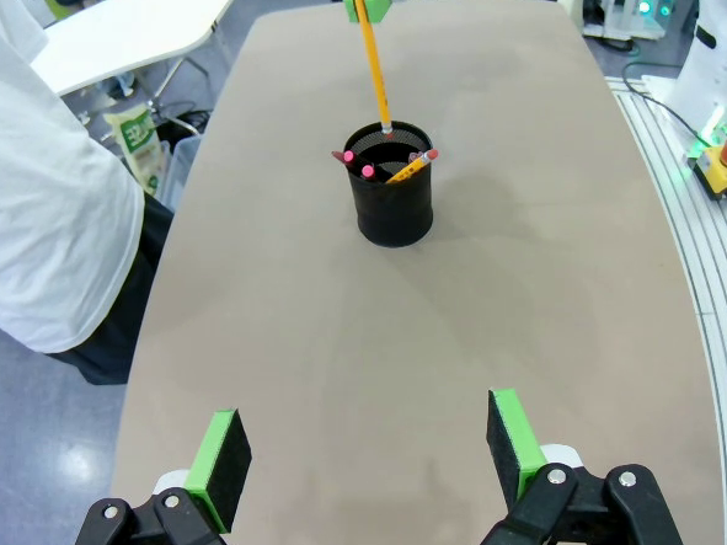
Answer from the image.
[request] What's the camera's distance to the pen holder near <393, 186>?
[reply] About 38.6 cm.
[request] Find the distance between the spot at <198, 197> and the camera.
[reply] About 54.3 cm.
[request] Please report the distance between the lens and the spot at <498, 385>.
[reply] About 37.9 cm.
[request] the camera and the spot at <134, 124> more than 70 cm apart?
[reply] Yep.
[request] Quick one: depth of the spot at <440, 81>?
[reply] About 59.5 cm.
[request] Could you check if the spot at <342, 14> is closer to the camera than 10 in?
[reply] Nope.
